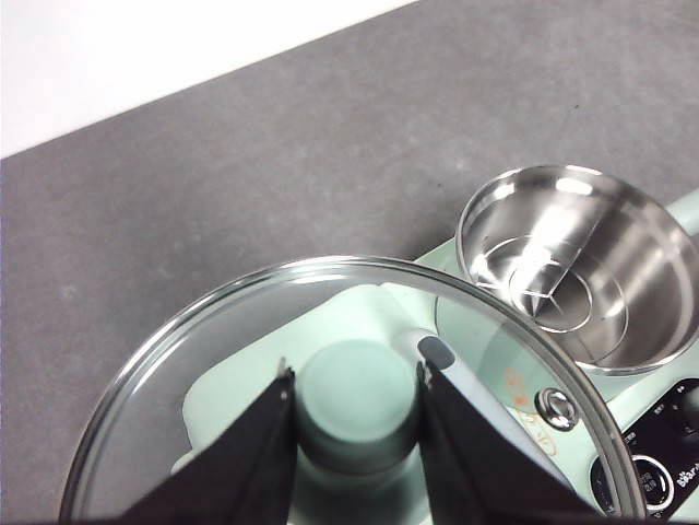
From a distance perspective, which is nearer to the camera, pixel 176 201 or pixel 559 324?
pixel 559 324

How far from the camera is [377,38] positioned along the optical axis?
0.673 m

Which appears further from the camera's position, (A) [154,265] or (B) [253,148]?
(B) [253,148]

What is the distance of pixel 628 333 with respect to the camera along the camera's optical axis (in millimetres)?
357

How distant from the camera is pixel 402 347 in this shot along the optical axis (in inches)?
7.17

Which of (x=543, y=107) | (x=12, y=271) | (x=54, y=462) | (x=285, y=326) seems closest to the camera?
(x=285, y=326)

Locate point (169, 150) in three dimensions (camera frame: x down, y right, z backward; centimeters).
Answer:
(-12.3, -20.6, -54.5)

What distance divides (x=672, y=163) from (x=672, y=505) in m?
0.401

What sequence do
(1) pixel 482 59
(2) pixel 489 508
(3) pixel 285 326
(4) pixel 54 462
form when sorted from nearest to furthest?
(2) pixel 489 508 → (3) pixel 285 326 → (4) pixel 54 462 → (1) pixel 482 59

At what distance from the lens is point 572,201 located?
0.364m

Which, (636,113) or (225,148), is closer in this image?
(225,148)

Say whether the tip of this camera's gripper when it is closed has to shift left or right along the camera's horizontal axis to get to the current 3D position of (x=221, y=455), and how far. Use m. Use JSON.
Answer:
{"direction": "left", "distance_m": 0.023}

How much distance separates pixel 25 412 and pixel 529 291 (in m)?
0.403

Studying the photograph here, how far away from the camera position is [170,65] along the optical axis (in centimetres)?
57.0

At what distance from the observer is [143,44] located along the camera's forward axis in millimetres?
532

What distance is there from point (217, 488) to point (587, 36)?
78.3 cm

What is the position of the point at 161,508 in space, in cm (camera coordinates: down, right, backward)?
(3.4, -2.7, -7.0)

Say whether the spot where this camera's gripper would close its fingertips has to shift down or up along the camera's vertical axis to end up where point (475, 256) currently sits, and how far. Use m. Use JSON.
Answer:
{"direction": "up", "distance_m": 0.034}

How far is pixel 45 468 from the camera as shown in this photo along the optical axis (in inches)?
14.37

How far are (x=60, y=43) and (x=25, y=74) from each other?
0.046 metres

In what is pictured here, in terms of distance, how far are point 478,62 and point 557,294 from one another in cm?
38.5

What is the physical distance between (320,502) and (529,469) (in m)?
0.053

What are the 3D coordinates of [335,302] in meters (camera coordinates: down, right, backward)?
(0.015, -0.008, -0.187)

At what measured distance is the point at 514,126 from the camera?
588 mm

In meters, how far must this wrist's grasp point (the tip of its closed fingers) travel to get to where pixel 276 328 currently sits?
0.067

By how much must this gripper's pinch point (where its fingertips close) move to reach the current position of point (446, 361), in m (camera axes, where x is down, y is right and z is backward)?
(0.005, 0.030, -0.052)

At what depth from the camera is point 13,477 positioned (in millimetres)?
360
